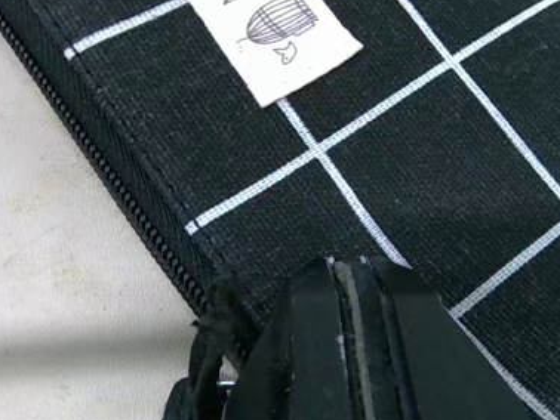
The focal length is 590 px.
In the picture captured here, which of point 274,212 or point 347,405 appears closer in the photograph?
point 347,405

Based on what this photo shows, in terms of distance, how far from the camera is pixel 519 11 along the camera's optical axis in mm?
131

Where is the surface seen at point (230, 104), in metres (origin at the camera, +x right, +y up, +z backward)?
(-0.009, 0.020, -0.111)

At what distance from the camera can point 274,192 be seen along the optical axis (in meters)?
0.107

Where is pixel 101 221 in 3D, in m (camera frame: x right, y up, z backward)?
(-0.040, -0.003, -0.132)

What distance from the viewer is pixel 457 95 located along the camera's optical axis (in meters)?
0.120

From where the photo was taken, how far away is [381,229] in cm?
10.7

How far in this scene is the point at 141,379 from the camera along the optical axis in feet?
0.393

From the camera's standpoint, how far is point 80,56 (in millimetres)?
111

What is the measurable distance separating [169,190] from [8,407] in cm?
5.6

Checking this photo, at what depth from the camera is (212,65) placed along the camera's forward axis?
4.47 inches

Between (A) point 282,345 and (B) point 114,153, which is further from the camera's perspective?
(B) point 114,153

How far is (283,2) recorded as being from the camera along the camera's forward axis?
0.121 meters

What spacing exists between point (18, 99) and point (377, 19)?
0.086 metres

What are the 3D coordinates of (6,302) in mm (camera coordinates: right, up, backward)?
(-57, -19, -123)

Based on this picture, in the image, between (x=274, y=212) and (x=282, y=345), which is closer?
(x=282, y=345)

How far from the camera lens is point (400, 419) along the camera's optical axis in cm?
6.1

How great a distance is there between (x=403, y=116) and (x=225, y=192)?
39mm

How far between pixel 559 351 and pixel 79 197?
0.342ft

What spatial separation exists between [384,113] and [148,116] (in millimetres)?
45

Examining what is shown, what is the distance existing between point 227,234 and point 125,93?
33 millimetres
